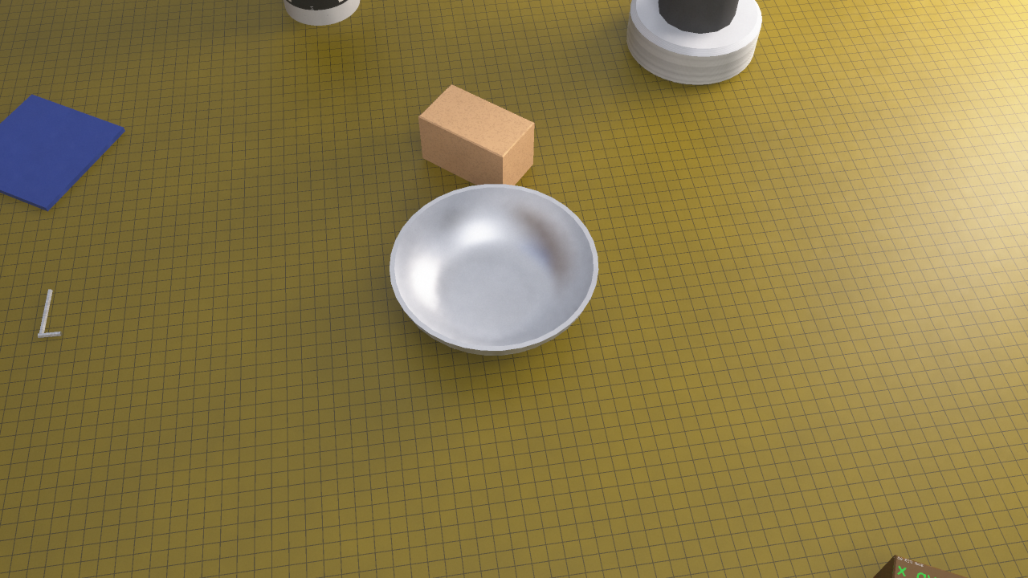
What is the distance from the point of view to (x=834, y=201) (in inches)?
25.42

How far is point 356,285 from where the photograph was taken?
23.72 inches

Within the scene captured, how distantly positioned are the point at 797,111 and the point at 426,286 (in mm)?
313

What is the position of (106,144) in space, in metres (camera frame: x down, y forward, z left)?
(-0.103, 0.669, 0.290)

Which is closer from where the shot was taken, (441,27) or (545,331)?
(545,331)

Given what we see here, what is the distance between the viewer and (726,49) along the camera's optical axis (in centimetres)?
68.6

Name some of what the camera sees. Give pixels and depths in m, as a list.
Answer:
- tile (49,149): 0.665 m
- bowl (494,269): 0.605 m

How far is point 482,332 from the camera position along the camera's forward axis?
577mm

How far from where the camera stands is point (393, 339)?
57.9cm

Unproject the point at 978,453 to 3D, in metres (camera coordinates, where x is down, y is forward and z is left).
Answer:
(0.094, 0.536, -0.265)

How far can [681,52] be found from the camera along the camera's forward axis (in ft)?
2.25

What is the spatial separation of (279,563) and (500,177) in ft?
0.92

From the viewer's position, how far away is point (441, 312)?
1.914 feet

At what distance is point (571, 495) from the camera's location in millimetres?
520

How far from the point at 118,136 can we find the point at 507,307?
0.32m

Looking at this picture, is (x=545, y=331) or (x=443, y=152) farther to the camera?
(x=443, y=152)

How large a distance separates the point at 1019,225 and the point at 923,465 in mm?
206

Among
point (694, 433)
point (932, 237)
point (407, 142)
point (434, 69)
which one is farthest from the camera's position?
point (434, 69)
